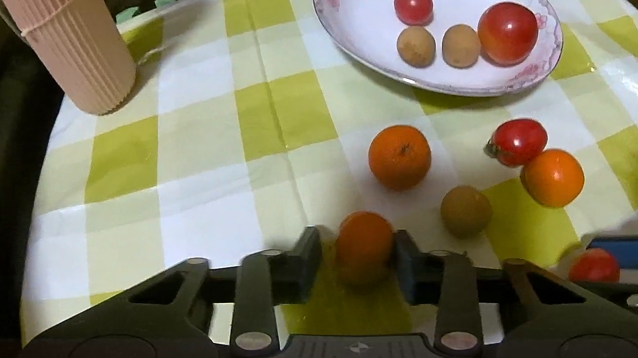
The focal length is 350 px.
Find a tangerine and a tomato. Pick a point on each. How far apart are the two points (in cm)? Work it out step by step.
Tangerine: pixel (399, 156), depth ≈ 17.1 cm
Tomato: pixel (508, 26), depth ≈ 19.9 cm
Difference in the image plane ≈ 11.3 cm
Depth difference = 19.9 − 17.1 = 2.8 cm
Straight-line distance = √(difference in the image plane² + depth difference²) = √(11.3² + 2.8²) = 11.6 cm
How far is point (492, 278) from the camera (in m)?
0.09
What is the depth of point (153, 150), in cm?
19.5
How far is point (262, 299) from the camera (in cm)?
7.8
